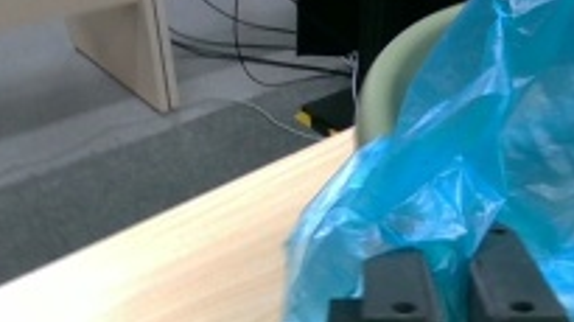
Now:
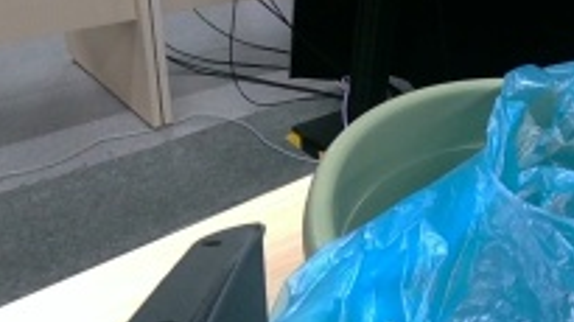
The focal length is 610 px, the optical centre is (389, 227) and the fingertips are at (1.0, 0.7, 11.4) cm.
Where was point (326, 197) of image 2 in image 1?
[385, 92]
